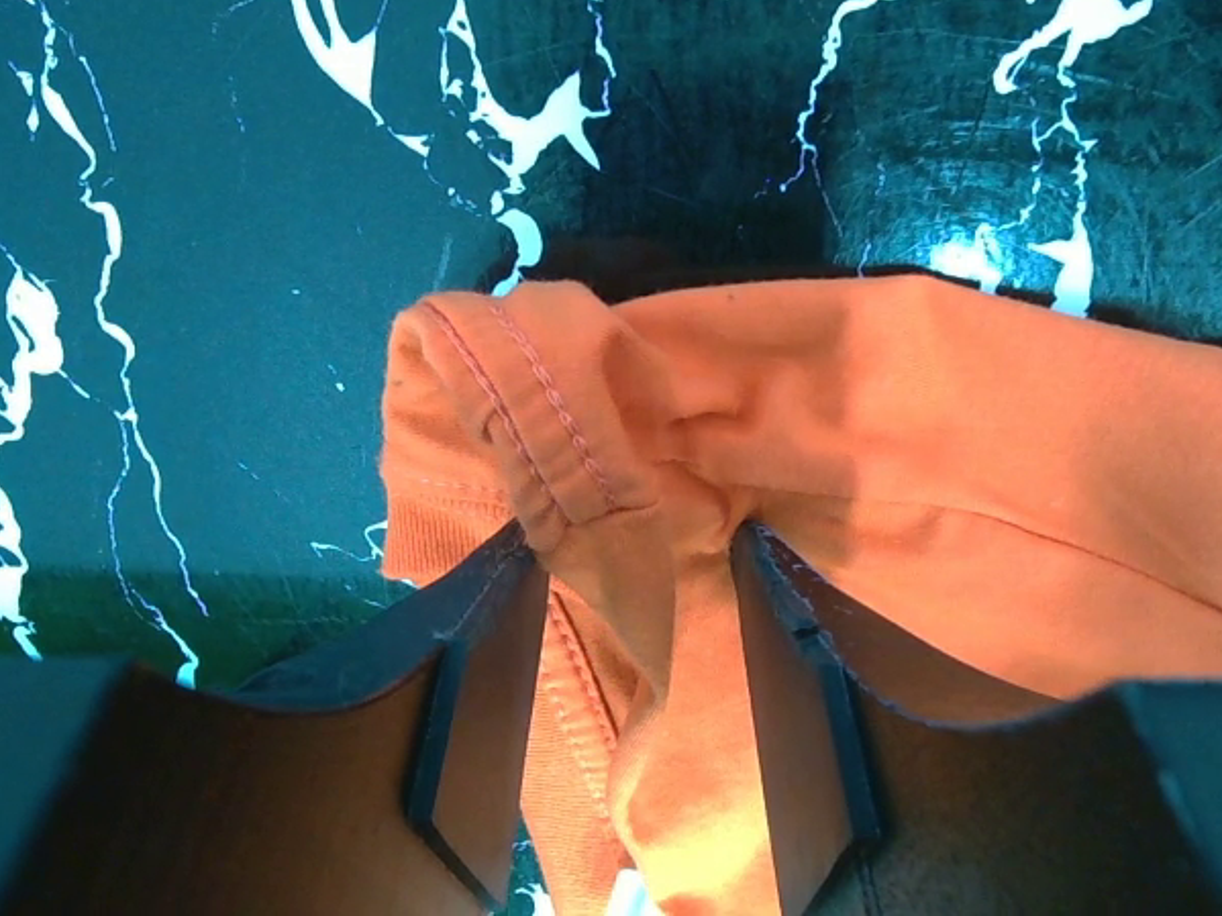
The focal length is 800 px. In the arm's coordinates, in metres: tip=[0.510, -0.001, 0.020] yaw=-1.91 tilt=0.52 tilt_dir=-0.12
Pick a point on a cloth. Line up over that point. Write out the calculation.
Cloth: at (1053, 492)
Where the gripper would land: (641, 537)
Gap right in the picture ~ 0.070 m
Gap up in the picture ~ 0.016 m
Picture right, in the arm's axes = (cos(yaw), sin(yaw)) = (cos(-1.91), sin(-1.91)) = (-0.333, -0.943)
Picture up, in the arm's axes = (-sin(yaw), cos(yaw)) = (0.943, -0.333)
Move = gap right * picture right + gap up * picture up = 0.070 * (-0.333, -0.943) + 0.016 * (0.943, -0.333) = (-0.008, -0.071) m
Goal = tip + move = (0.510, -0.001) + (-0.008, -0.071) = (0.502, -0.072) m
Distance to move = sqrt((-0.008)**2 + (-0.071)**2) = 0.071 m
Lined up before moving (within 0.02 m)? 0.071 >= 0.02, so no
